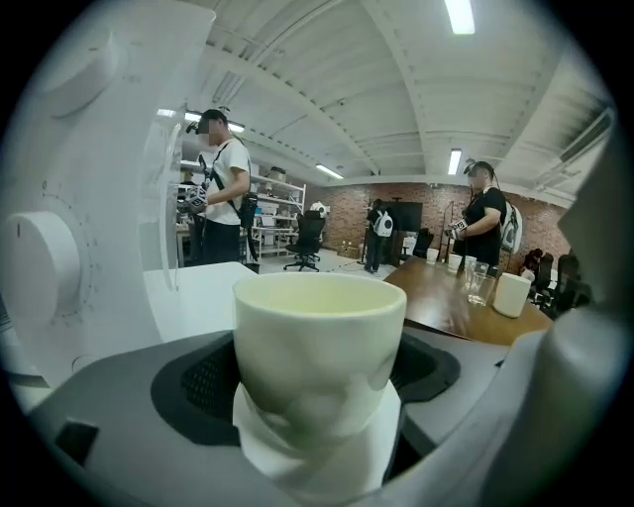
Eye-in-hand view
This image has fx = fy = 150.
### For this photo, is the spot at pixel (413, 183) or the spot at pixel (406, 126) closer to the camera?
It's the spot at pixel (406, 126).

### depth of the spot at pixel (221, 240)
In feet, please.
The depth is 2.8 ft.

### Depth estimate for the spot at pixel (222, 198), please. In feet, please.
2.4 ft.

